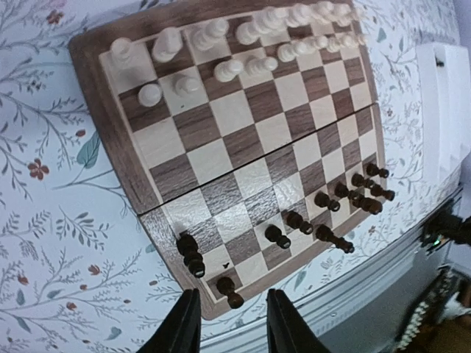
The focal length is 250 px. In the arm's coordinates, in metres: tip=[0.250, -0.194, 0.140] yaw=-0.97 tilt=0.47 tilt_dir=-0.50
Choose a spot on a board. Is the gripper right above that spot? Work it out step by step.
Board: at (213, 165)
Where the gripper would land: (176, 208)
Gap right in the picture ≈ 0.032 m
Gap up in the picture ≈ 0.031 m
Picture right, in the arm's axes = (cos(yaw), sin(yaw)) = (cos(-0.97), sin(-0.97)) = (0.565, -0.825)
Picture up, in the arm's axes = (-sin(yaw), cos(yaw)) = (0.825, 0.565)
Move = gap right * picture right + gap up * picture up = 0.032 * (0.565, -0.825) + 0.031 * (0.825, 0.565) = (0.044, -0.009) m
New position = tip + move = (0.250, -0.194) + (0.044, -0.009) = (0.294, -0.203) m
Distance to move = sqrt(0.044^2 + (-0.009)^2) = 0.045 m
Lined up (within 0.02 m)? 0.045 >= 0.02, so no
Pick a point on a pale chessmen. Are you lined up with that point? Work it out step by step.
Pale chessmen: at (169, 43)
Where the gripper would land: (176, 208)
Gap right in the picture ≈ -0.007 m
Gap up in the picture ≈ 0.115 m
Picture right, in the arm's axes = (cos(yaw), sin(yaw)) = (cos(-0.97), sin(-0.97)) = (0.565, -0.825)
Picture up, in the arm's axes = (-sin(yaw), cos(yaw)) = (0.825, 0.565)
Move = gap right * picture right + gap up * picture up = -0.007 * (0.565, -0.825) + 0.115 * (0.825, 0.565) = (0.091, 0.071) m
New position = tip + move = (0.250, -0.194) + (0.091, 0.071) = (0.341, -0.123) m
Distance to move = sqrt(0.091^2 + 0.071^2) = 0.115 m
Lined up (within 0.02 m)? 0.115 >= 0.02, so no
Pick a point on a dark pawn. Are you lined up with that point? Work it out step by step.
Dark pawn: at (226, 287)
Where the gripper would land: (176, 208)
Gap right in the picture ≈ 0.037 m
Gap up in the picture ≈ -0.084 m
Picture right, in the arm's axes = (cos(yaw), sin(yaw)) = (cos(-0.97), sin(-0.97)) = (0.565, -0.825)
Picture up, in the arm's axes = (-sin(yaw), cos(yaw)) = (0.825, 0.565)
Move = gap right * picture right + gap up * picture up = 0.037 * (0.565, -0.825) + (-0.084) * (0.825, 0.565) = (-0.048, -0.078) m
New position = tip + move = (0.250, -0.194) + (-0.048, -0.078) = (0.202, -0.272) m
Distance to move = sqrt((-0.048)^2 + (-0.078)^2) = 0.092 m
Lined up (within 0.02 m)? 0.092 >= 0.02, so no
